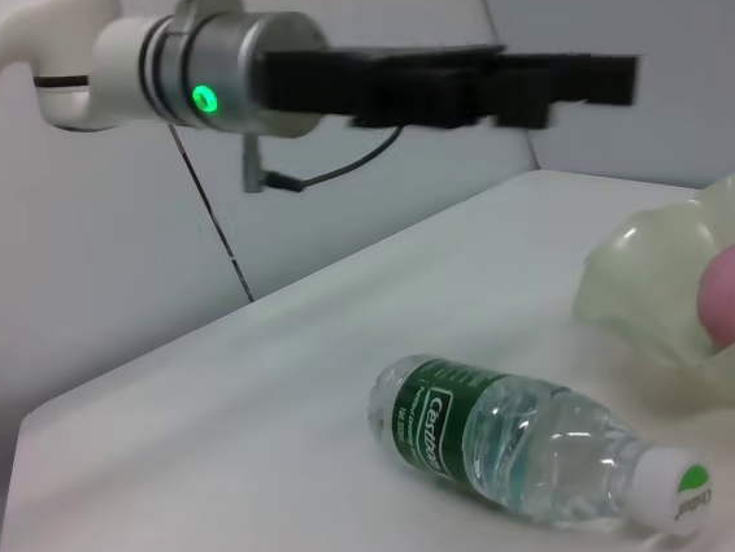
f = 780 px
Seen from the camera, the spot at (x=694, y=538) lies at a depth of 13 inches.
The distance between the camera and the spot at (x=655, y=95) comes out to 26 inches.
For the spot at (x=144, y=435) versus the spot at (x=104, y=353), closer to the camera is the spot at (x=144, y=435).
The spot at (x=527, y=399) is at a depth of 14 inches.
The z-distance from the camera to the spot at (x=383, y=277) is 29 inches.
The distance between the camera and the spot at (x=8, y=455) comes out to 31 inches.
